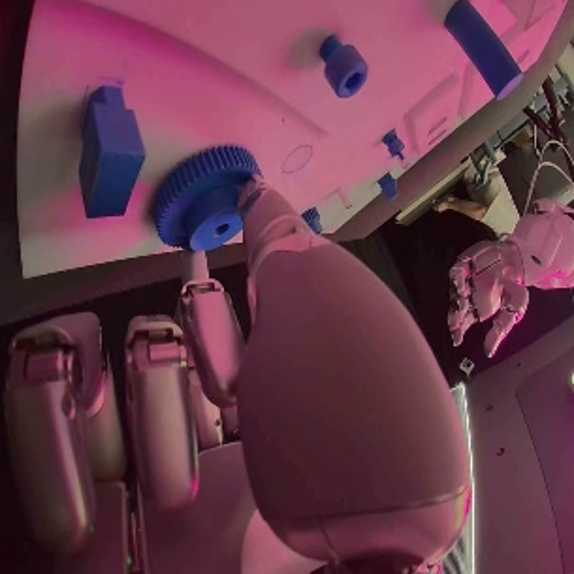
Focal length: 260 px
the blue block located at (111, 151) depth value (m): 0.05
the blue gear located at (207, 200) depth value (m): 0.12
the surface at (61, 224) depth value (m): 0.09
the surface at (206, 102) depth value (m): 0.09
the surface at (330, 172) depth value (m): 0.20
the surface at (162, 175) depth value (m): 0.11
